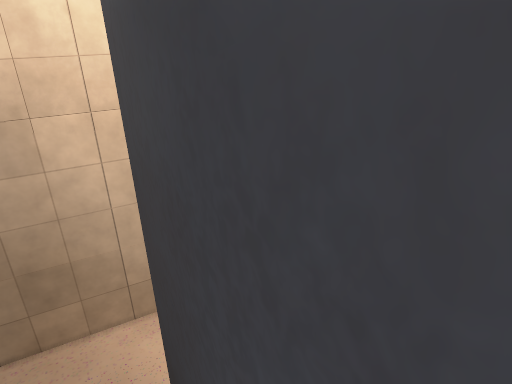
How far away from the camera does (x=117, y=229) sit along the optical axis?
2144mm

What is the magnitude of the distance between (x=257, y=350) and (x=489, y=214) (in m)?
0.395

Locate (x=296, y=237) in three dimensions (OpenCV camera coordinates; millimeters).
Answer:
(36, 41, 319)

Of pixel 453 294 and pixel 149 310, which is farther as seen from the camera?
pixel 149 310

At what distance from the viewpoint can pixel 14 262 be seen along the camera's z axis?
1.935 meters

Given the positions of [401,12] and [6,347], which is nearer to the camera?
[401,12]

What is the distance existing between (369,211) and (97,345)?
244.2 cm

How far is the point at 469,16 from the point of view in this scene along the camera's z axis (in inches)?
5.85

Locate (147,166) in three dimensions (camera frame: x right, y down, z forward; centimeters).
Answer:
(-29.9, -7.0, 97.4)

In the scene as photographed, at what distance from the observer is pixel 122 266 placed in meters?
2.239

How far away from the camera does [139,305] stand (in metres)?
2.391

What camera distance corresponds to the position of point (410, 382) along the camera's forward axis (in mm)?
227

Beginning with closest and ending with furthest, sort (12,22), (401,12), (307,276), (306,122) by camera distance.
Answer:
(401,12) → (306,122) → (307,276) → (12,22)

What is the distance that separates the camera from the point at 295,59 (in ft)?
0.865

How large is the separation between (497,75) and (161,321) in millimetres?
1575

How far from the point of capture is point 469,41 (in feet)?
0.494

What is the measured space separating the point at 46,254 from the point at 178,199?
1678 millimetres

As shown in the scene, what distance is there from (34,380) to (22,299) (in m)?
0.457

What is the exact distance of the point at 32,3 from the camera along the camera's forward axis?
160.9cm

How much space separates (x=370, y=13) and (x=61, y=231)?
216.7 centimetres

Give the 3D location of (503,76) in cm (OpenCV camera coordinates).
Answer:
(9.9, -4.6, 14.2)

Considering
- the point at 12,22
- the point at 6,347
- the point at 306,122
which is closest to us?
the point at 306,122
